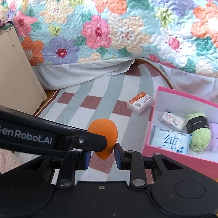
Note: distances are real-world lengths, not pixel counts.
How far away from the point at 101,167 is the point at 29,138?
30.9 centimetres

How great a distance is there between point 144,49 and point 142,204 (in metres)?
0.429

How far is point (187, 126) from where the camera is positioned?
336 mm

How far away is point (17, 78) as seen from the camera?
1.277ft

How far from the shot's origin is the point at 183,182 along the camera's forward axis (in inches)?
1.89

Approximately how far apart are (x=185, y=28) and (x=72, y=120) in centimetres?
50.1

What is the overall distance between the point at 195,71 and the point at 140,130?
0.270m

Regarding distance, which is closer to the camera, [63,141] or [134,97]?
[63,141]

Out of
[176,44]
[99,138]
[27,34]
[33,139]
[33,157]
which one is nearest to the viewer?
[33,139]

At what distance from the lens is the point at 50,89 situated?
1.955ft

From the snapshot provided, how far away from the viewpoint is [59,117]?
46.7cm

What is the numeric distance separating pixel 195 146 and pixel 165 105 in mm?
168

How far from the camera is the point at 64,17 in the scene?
40.5 cm

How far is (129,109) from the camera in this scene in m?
0.451

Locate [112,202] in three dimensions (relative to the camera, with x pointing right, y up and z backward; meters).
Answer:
(0.002, -0.039, -0.041)

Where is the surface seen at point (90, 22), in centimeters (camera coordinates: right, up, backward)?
(-7.0, 36.0, -41.9)

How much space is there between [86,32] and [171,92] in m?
0.413

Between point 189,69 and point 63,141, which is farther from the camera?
point 189,69

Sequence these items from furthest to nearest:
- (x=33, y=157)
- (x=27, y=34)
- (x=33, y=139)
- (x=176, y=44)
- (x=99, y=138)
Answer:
(x=27, y=34)
(x=33, y=157)
(x=176, y=44)
(x=99, y=138)
(x=33, y=139)

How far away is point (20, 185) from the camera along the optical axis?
0.042 meters

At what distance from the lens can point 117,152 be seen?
0.377 ft

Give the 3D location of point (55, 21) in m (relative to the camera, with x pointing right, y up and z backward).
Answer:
(-0.221, 0.385, -0.404)
